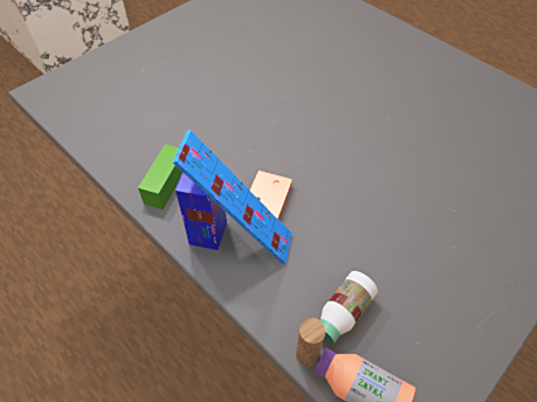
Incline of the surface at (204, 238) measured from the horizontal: 90°
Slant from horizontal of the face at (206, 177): 55°
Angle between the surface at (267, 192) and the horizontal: 0°
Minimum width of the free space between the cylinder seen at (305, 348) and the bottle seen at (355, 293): 0.4 in
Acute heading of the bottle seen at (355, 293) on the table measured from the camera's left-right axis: 51°
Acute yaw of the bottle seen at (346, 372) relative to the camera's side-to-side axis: 30°
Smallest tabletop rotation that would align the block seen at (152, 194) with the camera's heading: 18°
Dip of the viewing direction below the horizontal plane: 55°
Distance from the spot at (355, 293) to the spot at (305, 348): 4.0 in
